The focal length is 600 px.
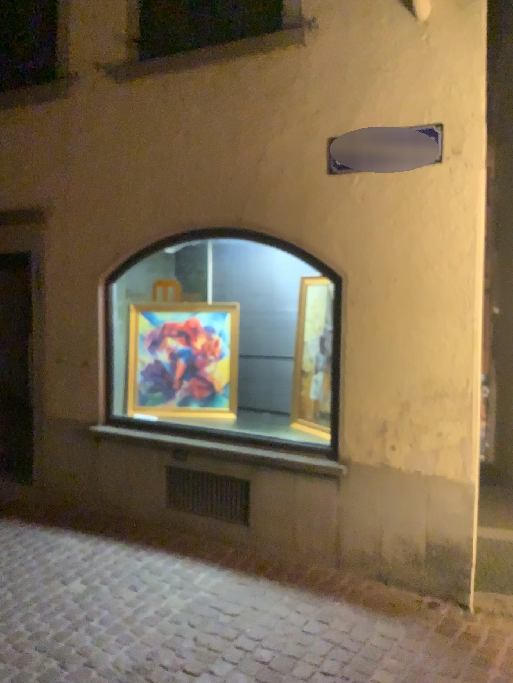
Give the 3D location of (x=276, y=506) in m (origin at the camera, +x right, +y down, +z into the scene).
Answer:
(0.13, 1.06, 3.85)

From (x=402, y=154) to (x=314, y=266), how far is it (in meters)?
0.81

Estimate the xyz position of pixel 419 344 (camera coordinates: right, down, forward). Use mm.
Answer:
(911, 14, 3338)

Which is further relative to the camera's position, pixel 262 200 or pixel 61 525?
pixel 61 525

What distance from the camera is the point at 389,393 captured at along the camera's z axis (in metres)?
3.44

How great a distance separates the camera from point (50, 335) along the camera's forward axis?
188 inches

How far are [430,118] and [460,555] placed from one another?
2.39 m

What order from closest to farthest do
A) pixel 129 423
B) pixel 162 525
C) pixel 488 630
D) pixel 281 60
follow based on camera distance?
pixel 488 630 → pixel 281 60 → pixel 162 525 → pixel 129 423

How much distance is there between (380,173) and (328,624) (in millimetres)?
2443

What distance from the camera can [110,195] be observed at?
4.38m

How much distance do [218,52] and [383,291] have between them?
6.35ft

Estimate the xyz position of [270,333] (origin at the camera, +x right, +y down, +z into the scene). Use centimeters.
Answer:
(12, -7, 489)

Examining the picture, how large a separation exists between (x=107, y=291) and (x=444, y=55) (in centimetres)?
276

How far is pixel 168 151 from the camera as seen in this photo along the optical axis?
410 cm

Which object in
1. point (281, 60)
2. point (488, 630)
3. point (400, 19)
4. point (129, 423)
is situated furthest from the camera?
point (129, 423)

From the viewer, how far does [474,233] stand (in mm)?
3140

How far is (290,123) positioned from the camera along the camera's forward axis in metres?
3.67

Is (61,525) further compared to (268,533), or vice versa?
(61,525)

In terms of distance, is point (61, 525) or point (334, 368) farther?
point (61, 525)

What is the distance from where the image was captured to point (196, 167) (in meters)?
4.00

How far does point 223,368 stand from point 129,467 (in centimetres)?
104

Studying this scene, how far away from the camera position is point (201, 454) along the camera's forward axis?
4.07m

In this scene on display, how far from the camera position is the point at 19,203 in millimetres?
4856
